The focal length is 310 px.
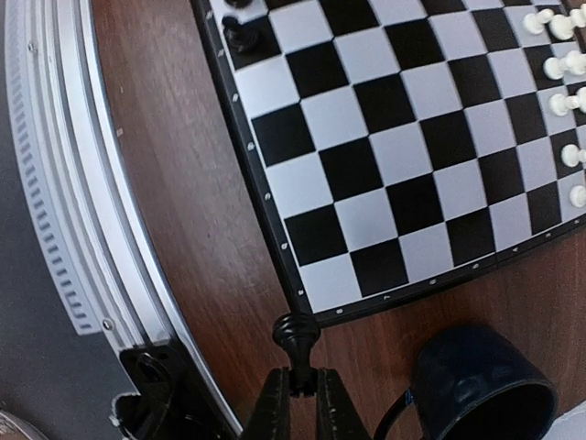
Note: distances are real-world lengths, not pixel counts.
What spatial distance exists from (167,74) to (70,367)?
1.007 feet

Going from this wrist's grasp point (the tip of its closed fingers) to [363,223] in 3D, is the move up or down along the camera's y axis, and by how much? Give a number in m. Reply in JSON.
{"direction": "up", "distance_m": 0.051}

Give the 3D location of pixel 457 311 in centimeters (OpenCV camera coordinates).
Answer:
(11.8, 6.9, 20.2)

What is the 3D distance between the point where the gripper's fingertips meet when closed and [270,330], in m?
0.129

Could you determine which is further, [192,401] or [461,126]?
[192,401]

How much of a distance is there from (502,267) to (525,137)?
3.70 inches

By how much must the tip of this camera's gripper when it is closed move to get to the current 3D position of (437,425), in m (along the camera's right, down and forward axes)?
(0.076, 0.061, 0.042)

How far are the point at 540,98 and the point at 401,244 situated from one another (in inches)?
5.64

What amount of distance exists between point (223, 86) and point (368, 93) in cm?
8.7

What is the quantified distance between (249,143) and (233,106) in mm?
25

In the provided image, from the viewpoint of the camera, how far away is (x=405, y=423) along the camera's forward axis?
223 mm

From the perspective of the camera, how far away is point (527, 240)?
6.81 inches

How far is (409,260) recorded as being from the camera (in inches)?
7.19

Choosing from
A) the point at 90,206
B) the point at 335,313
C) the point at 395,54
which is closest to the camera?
the point at 395,54

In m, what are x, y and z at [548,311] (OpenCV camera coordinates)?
(0.211, 0.079, 0.195)

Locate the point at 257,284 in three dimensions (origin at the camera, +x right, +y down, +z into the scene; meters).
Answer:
(-0.028, 0.046, 0.211)

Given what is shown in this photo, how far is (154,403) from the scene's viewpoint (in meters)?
0.237

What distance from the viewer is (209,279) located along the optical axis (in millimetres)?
214

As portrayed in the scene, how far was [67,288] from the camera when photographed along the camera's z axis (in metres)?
0.227

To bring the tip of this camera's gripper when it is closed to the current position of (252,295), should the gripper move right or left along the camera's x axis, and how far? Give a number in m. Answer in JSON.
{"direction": "left", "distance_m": 0.034}

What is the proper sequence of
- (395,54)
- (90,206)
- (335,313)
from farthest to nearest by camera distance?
(90,206), (335,313), (395,54)

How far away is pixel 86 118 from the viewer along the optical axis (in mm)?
203

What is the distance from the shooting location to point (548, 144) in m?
0.160

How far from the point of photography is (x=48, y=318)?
237 millimetres

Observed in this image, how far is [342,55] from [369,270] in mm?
131

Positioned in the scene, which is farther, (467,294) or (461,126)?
(467,294)

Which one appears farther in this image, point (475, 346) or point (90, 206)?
point (90, 206)
